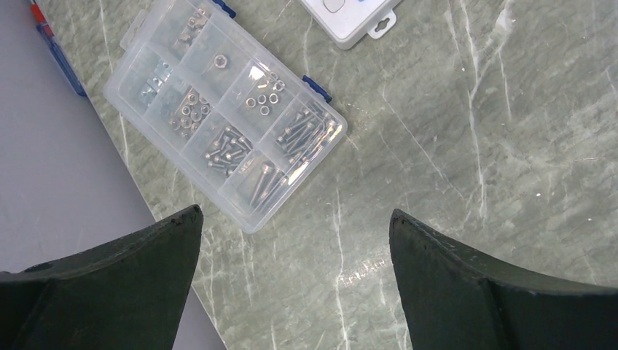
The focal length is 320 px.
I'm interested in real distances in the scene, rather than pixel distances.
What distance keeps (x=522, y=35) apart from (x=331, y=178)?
0.201 m

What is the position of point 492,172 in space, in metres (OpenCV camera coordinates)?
(0.162, -0.004, 0.275)

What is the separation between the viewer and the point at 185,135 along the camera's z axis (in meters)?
0.291

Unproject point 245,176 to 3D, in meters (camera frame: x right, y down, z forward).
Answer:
(-0.056, 0.000, 0.283)

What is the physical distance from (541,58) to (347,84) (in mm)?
160

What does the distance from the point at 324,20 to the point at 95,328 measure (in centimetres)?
25.9

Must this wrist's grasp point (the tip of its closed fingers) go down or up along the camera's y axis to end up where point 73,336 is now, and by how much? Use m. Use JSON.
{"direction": "down", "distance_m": 0.018}

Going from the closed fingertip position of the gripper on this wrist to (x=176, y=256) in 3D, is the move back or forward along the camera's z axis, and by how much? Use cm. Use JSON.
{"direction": "back", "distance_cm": 3.0}

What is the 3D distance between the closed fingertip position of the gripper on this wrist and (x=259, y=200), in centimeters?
13.7

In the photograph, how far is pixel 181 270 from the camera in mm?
123

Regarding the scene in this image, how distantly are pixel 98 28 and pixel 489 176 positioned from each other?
42.7cm

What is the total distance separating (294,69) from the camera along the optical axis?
304 millimetres

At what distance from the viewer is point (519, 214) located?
0.275 metres

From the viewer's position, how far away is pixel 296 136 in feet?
0.982

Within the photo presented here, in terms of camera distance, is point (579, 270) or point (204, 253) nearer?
point (579, 270)

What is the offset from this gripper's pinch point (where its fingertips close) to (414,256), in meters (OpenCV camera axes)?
(0.044, 0.011, -0.037)

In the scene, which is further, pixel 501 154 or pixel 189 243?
pixel 501 154

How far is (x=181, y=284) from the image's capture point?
124 mm

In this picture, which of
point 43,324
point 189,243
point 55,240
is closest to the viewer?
point 43,324

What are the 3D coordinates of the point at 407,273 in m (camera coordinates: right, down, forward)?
(0.038, 0.037, 0.121)

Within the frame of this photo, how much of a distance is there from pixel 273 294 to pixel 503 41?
32.2cm

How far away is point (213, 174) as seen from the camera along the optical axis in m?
0.290

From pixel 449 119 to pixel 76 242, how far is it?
1.200 ft

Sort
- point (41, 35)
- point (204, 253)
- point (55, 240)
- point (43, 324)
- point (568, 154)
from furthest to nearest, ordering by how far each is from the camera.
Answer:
point (41, 35), point (204, 253), point (55, 240), point (568, 154), point (43, 324)

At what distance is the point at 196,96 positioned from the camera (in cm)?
28.5

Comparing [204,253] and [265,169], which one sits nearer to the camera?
[265,169]

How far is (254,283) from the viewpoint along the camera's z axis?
340mm
